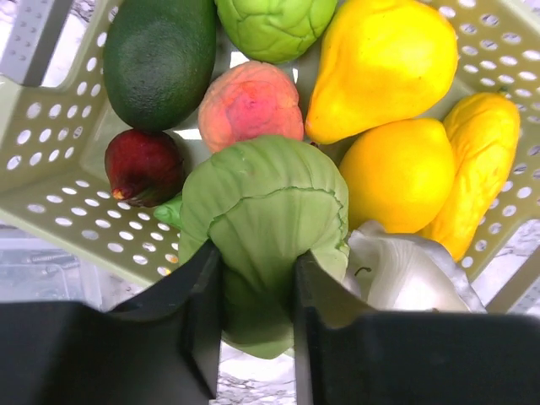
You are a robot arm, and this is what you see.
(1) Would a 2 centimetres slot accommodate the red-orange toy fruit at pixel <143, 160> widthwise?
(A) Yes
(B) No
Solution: B
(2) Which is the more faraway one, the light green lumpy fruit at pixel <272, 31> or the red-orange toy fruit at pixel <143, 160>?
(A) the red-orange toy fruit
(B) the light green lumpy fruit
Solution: A
